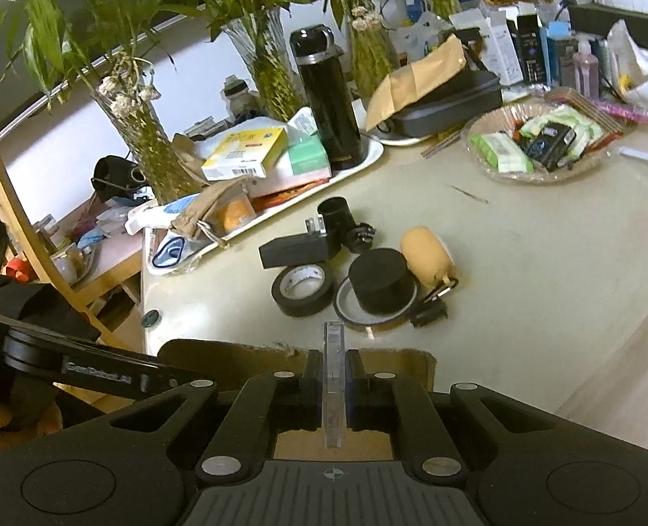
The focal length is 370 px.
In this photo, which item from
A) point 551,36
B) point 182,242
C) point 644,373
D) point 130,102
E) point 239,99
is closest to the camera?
point 644,373

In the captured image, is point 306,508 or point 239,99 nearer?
point 306,508

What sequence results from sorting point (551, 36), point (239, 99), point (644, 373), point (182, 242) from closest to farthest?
point (644, 373) → point (182, 242) → point (551, 36) → point (239, 99)

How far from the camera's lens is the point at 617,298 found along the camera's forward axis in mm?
279

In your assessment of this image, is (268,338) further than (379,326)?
Yes

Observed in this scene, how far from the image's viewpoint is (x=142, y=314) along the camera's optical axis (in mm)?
493

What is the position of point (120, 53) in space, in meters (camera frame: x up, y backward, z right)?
(0.291, -0.405, -0.283)

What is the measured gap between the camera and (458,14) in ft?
2.074

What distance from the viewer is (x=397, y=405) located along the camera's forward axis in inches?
3.10

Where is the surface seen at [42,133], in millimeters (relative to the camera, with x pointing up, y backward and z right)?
(410, -884, -888)

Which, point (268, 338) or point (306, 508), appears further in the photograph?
point (268, 338)

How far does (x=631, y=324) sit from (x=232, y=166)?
0.542m

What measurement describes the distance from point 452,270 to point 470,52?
0.592 m

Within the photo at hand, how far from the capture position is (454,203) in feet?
1.502

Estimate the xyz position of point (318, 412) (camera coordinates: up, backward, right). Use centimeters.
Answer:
(-3.9, -9.3, -0.2)

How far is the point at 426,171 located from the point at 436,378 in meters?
0.335

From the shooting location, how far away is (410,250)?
350mm

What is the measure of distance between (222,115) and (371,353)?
103.0cm

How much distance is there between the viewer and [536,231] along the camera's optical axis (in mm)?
376

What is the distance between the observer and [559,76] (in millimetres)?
569

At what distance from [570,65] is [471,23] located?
21.8 cm

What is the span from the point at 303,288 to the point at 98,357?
293 mm

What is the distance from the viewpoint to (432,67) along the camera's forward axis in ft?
1.730
